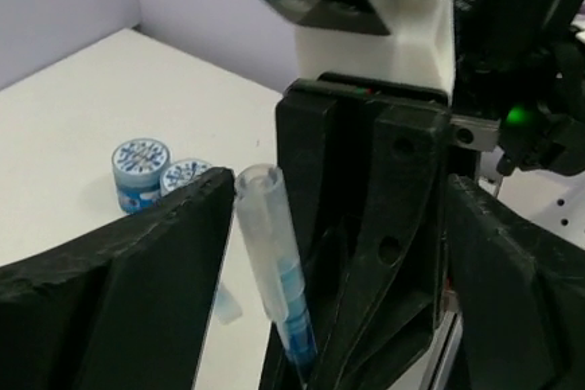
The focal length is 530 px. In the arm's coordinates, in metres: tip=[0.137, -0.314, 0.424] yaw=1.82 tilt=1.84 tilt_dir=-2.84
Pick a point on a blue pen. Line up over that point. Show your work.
Blue pen: at (264, 214)
Spot straight below the gripper: (314, 298)
Gap right in the image: about -0.017 m
Gap up in the image: about -0.023 m (measured in the arm's xy plane; from this camera angle, the point appears above the landing spot)
Image right, in the arm's axes = (cos(yaw), sin(yaw)) = (cos(1.82), sin(1.82)) = (-0.247, 0.969)
Image up, in the arm's axes = (-sin(yaw), cos(yaw)) = (-0.969, -0.247)
Move = gap right * image right + gap up * image up = -0.017 * (-0.247, 0.969) + (-0.023) * (-0.969, -0.247) = (0.026, -0.011) m
Target = tip + move = (0.137, -0.314) + (0.026, -0.011) = (0.163, -0.325) m
Distance to move = sqrt(0.026^2 + (-0.011)^2) = 0.028 m
Lined up to begin with (within 0.02 m)? 0.028 >= 0.02, so no
